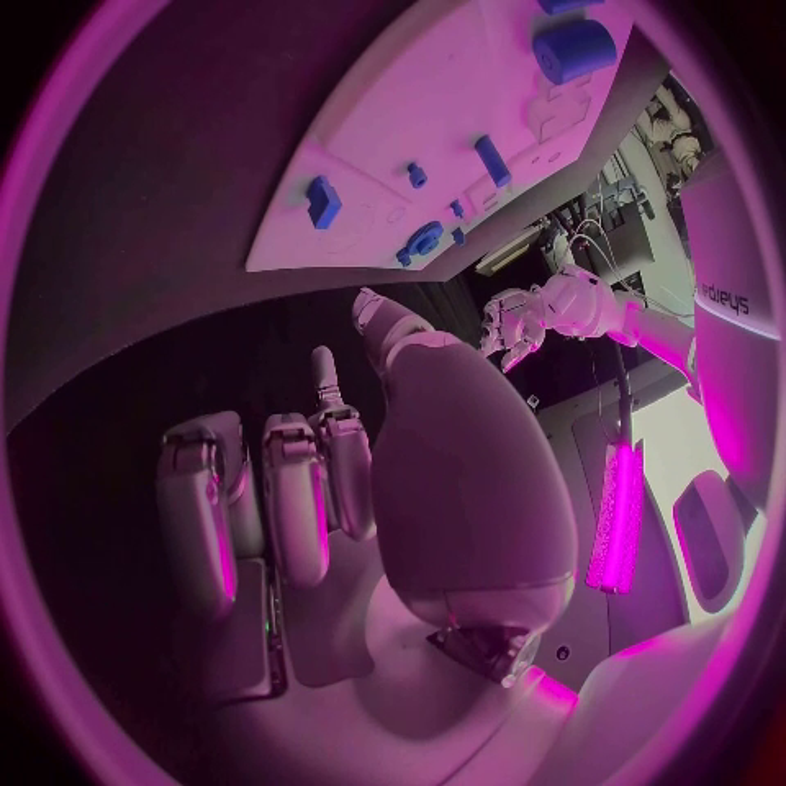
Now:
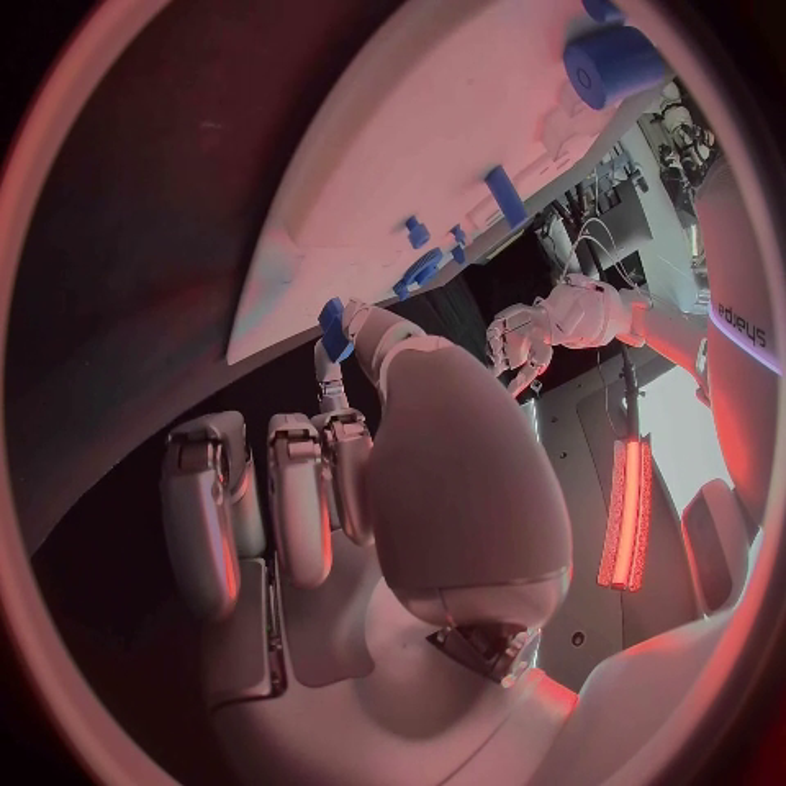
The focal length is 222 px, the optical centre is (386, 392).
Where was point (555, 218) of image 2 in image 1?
[559, 233]
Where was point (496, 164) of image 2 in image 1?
[484, 134]
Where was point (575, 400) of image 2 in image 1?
[571, 418]
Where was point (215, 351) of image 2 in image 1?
[236, 257]
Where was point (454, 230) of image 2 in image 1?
[453, 204]
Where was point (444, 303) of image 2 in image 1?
[447, 309]
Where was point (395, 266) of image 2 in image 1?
[399, 225]
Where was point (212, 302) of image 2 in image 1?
[250, 196]
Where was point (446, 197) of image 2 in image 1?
[442, 155]
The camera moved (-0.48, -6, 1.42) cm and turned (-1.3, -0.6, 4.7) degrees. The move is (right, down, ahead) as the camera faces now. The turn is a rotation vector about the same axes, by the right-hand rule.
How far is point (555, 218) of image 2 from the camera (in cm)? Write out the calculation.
In image 1: (559, 233)
Lens distortion: too large to triangulate
Depth ≈ 93.0 cm
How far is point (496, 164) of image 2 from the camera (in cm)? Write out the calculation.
In image 1: (484, 134)
Lens distortion: too large to triangulate
Depth ≈ 10.6 cm
